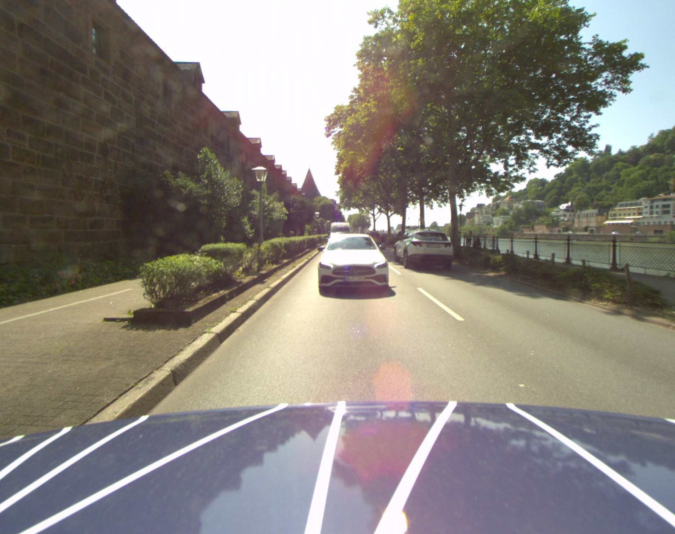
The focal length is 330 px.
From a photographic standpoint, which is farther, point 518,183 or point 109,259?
point 518,183

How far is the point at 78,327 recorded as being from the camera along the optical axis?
518 centimetres

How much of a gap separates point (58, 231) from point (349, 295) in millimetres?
8079

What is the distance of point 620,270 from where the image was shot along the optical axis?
11.9 meters

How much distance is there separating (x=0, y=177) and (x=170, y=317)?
611 cm

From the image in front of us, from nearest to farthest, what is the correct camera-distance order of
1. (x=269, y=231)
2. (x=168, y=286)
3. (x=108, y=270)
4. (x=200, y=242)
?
1. (x=168, y=286)
2. (x=108, y=270)
3. (x=200, y=242)
4. (x=269, y=231)

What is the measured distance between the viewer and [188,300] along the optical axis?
595 centimetres

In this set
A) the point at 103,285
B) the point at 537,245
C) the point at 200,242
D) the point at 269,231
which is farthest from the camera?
the point at 269,231

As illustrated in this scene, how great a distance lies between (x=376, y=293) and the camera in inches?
344

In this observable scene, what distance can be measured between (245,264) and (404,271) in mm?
6945

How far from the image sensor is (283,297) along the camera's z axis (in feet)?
28.0

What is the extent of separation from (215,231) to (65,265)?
25.0 feet

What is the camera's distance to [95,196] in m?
10.3

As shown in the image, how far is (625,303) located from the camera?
6.89 metres

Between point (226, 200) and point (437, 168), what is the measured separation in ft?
79.6

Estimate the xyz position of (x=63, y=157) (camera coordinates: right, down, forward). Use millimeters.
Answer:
(-7511, -3012, 8885)

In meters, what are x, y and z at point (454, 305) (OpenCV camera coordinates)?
(2.62, 0.84, 7.41)

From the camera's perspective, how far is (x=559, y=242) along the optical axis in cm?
1513

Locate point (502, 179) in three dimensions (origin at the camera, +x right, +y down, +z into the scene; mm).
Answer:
(17212, -9185, 33313)

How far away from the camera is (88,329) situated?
5.12m

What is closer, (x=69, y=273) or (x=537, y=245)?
(x=69, y=273)

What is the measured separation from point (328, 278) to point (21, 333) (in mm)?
5375

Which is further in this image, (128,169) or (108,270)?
(128,169)
